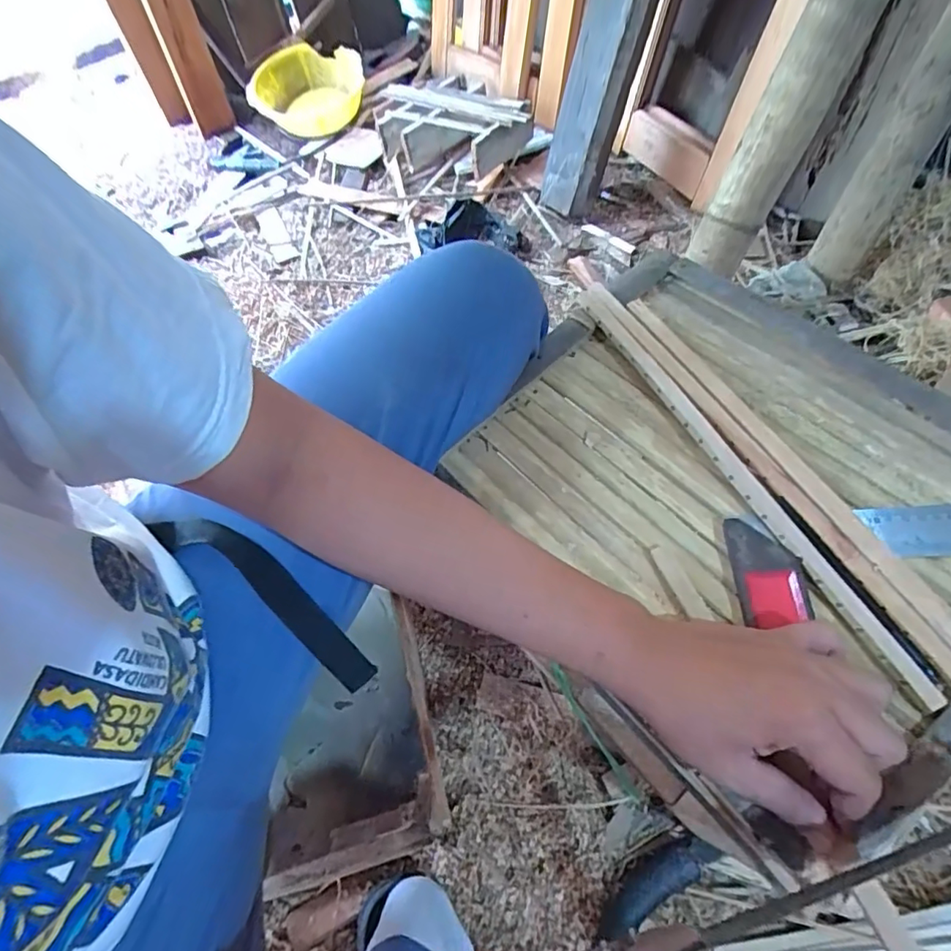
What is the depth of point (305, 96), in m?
1.440
